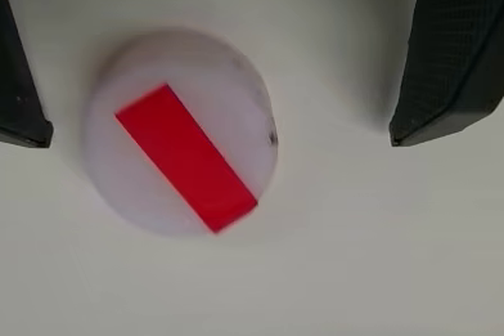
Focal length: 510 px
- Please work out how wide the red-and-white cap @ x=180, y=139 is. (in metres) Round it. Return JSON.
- {"value_m": 0.04}
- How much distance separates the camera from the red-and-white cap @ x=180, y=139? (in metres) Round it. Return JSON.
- {"value_m": 0.09}
